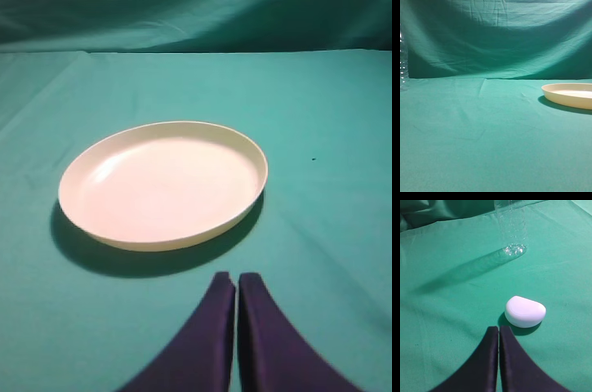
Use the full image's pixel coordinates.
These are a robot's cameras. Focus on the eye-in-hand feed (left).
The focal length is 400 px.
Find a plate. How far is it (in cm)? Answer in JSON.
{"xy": [163, 185], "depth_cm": 38.5}
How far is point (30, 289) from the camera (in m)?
0.291
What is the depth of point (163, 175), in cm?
39.8
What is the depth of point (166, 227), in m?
0.336
